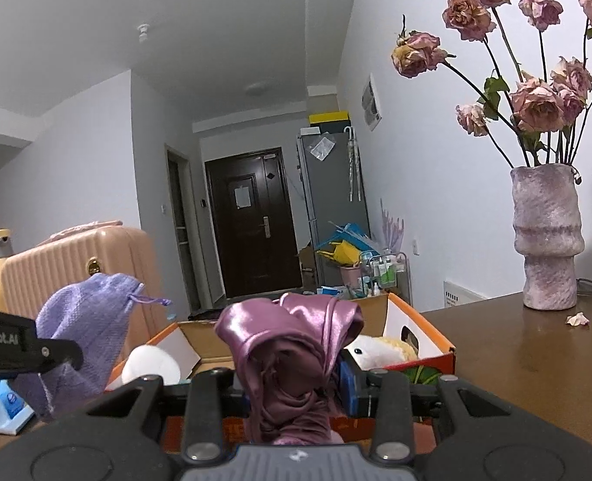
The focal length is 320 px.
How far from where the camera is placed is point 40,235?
8.313 ft

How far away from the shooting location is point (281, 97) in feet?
13.54

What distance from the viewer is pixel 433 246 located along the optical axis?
1524 mm

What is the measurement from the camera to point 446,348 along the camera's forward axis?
232mm

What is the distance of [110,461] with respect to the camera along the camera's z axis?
0.04 m

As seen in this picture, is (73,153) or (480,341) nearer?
(480,341)

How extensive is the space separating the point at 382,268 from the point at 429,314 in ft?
4.48

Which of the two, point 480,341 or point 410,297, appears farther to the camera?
point 410,297

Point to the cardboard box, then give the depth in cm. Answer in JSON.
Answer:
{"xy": [423, 328], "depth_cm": 30.2}

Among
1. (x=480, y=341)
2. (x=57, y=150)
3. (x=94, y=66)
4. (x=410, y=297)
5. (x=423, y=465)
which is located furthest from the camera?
(x=57, y=150)

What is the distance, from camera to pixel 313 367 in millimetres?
102

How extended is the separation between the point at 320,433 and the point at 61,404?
0.14 metres

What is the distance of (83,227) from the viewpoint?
19.48 inches

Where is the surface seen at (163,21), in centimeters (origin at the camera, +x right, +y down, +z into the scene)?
(-103.4, -178.1, 197.5)

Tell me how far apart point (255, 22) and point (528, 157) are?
266.7 cm

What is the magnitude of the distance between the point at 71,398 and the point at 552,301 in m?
0.61

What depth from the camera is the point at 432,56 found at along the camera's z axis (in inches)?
12.81

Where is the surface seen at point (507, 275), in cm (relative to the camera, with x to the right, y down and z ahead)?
(68.8, 9.3, 88.7)
